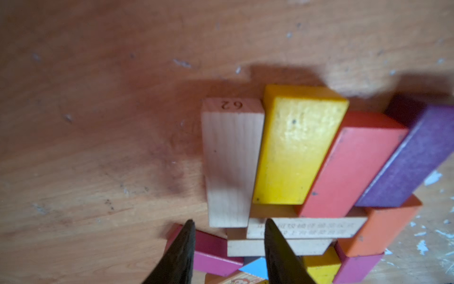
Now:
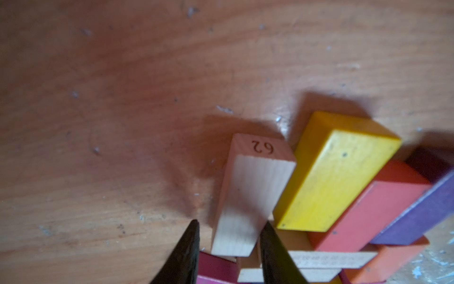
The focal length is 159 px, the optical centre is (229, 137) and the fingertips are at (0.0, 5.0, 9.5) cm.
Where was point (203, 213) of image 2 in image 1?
[184, 184]
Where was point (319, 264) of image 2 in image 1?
[307, 233]
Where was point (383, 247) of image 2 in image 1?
[371, 210]
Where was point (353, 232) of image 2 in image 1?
[334, 192]
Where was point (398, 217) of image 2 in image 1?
[380, 173]
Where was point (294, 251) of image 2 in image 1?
[277, 218]
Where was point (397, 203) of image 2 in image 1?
[375, 155]
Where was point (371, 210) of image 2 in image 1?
[348, 165]
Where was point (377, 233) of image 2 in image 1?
[360, 193]
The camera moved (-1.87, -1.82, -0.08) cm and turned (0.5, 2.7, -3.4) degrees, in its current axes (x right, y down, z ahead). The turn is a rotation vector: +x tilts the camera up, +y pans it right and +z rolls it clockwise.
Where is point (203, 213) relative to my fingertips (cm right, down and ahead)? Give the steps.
Match in image 1: (184, 184)
Lens distortion: small
Corrected for the turn = (184, 184) rotated by (-0.5, -2.7, 3.4) degrees = (173, 183)
Parallax in x = 173 - 203 = -30 px
Pixels from centre = 173 - 229 = -56 px
Depth = (focal length * move right - pixels from centre * move ahead) / parallax = (159 * (-1.87) - (-56) * (-0.08)) / (-30) = (-297.33 - 4.48) / (-30) = -301.81 / (-30) = 10.1 cm
Right of the camera ~ -1.7 cm
Down from the camera ~ 4.5 cm
Offset = (right, down, depth) - fingertips = (-1.7, 4.5, 10.1) - (0.0, 5.0, 9.5) = (-1.7, -0.5, 0.6) cm
Is that point where the fingertips would close? maybe
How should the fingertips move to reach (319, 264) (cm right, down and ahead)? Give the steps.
Match in image 1: (307, 233)
Lens distortion: small
Corrected for the turn = (307, 233) rotated by (-0.5, -2.7, 3.4) degrees = (293, 237)
Parallax in y = 237 - 264 = -27 px
Pixels from centre = 237 - 137 = 100 px
Depth = (focal length * move down - pixels from centre * move ahead) / parallax = (159 * (-1.82) - 100 * (-0.08)) / (-27) = (-289.38 - (-8)) / (-27) = -281.38 / (-27) = 10.4 cm
Right of the camera ~ 5.9 cm
Down from the camera ~ 7.8 cm
Offset = (right, down, depth) - fingertips = (5.9, 7.8, 10.4) - (0.0, 5.0, 9.5) = (5.9, 2.8, 0.9) cm
Is that point where the fingertips would close? no
